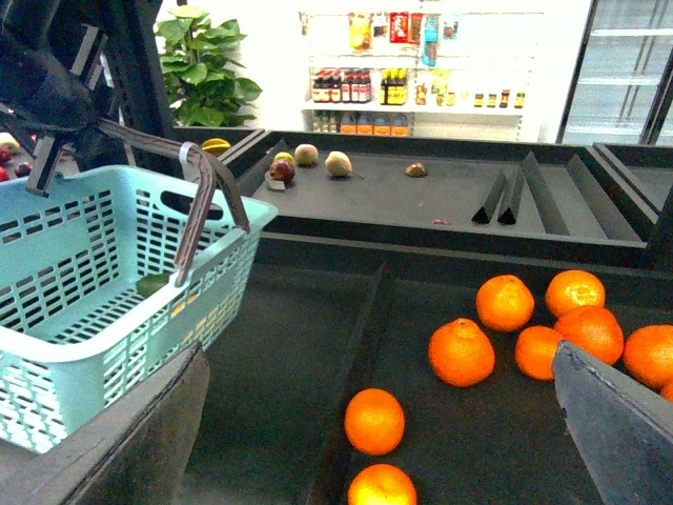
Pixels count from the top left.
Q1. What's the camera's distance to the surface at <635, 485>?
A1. 7.6 cm

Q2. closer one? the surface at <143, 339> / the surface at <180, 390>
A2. the surface at <180, 390>

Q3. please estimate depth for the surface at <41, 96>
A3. 32.1 cm

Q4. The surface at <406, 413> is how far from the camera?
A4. 59.3 cm

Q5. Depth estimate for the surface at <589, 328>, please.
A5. 60.6 cm

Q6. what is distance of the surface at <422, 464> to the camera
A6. 52.7 cm

